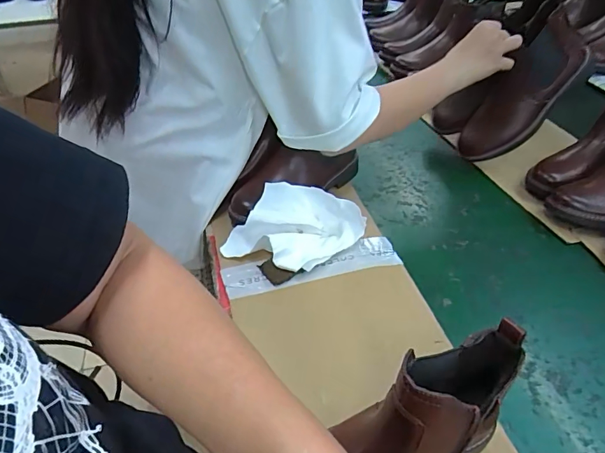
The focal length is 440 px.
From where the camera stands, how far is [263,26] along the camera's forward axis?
518mm

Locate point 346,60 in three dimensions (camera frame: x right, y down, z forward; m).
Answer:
(0.050, -0.188, 0.495)

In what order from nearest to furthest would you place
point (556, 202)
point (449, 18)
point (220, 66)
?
point (220, 66)
point (556, 202)
point (449, 18)

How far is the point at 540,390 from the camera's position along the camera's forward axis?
20.34 inches

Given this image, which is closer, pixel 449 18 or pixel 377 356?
pixel 377 356

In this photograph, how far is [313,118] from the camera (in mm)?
542

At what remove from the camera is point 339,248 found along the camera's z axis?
0.62 m

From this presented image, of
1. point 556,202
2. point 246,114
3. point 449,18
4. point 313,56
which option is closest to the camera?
point 313,56

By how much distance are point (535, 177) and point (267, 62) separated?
50.3cm

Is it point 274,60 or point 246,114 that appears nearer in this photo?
point 274,60

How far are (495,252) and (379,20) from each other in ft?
3.02

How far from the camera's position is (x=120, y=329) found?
0.26 m

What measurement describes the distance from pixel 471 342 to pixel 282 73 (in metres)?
0.38

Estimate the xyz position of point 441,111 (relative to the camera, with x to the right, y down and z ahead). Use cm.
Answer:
(25.9, -21.5, 82.7)

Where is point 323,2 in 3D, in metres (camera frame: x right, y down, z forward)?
(0.022, -0.238, 0.465)

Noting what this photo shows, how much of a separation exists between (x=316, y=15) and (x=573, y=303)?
1.673 ft

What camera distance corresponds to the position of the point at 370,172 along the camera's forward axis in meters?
0.83

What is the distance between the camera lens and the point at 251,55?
55.4 cm

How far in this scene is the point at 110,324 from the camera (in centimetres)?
26.4

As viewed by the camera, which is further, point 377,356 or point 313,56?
point 377,356

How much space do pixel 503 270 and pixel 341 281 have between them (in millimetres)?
246

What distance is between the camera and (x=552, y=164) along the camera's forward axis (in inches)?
30.34

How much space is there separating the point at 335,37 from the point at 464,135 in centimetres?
41.0
